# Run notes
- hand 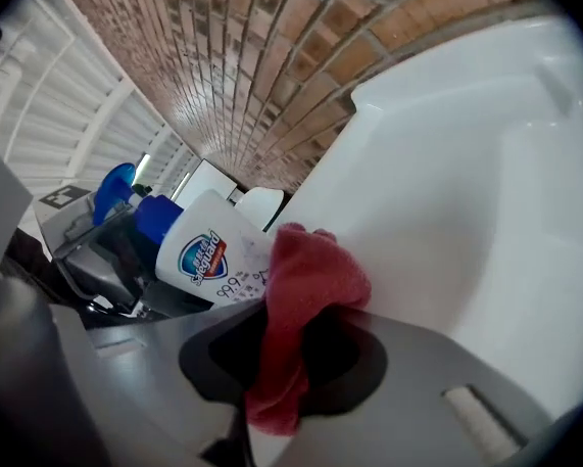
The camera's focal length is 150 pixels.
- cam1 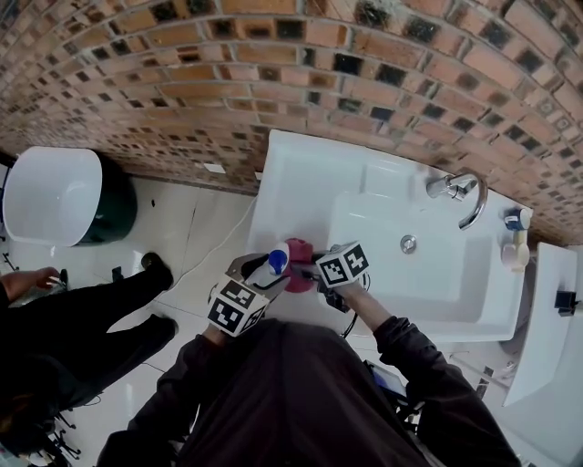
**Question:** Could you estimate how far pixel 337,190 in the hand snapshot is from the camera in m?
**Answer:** 0.182 m.

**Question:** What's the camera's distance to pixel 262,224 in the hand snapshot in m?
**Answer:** 1.246 m.

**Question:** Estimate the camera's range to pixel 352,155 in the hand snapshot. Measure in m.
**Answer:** 0.188 m.

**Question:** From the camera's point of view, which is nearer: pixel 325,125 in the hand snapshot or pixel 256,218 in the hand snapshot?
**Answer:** Pixel 325,125 in the hand snapshot.

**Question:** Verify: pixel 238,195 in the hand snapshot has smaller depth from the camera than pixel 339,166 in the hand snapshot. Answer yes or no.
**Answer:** No.

